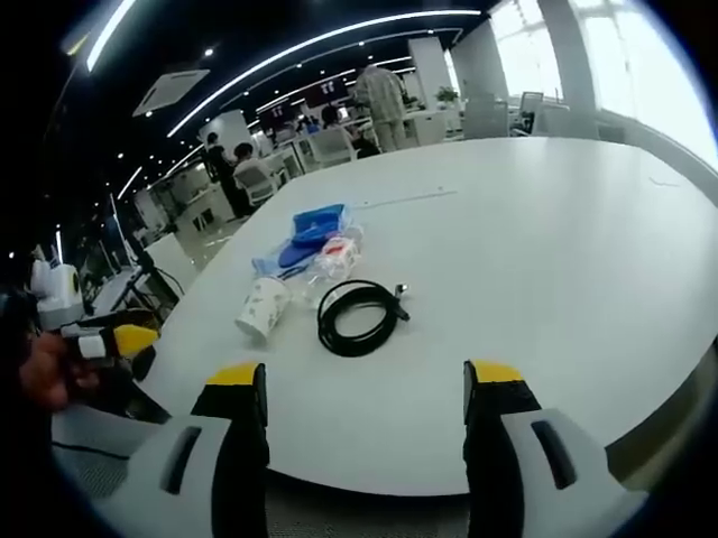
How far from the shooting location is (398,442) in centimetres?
17.1

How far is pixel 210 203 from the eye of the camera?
12.633 feet

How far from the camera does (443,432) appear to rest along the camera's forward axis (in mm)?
167

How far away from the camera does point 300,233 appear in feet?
1.62

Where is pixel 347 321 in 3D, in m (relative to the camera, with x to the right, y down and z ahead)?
(-0.022, 0.075, 0.312)

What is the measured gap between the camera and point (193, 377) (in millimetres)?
290

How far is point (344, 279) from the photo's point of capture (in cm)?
37.3

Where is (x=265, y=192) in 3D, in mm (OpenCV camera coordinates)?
(-1272, -953, 2789)

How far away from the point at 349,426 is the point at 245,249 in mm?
577

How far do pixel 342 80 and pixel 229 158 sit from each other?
2.02 meters

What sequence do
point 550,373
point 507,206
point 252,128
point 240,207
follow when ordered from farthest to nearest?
point 252,128 → point 240,207 → point 507,206 → point 550,373

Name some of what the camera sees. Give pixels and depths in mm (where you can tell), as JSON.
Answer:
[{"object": "cup", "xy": [264, 308], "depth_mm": 314}, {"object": "blue cloth", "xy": [314, 226], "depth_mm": 489}, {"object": "packet", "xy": [333, 260], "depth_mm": 352}, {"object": "cable", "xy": [357, 315]}]

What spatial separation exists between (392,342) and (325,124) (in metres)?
2.81

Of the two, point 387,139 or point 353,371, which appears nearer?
point 353,371

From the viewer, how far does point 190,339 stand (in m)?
0.37

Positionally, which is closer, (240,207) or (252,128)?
(240,207)

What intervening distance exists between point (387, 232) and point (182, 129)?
6.20m

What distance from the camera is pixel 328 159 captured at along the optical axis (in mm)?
2536
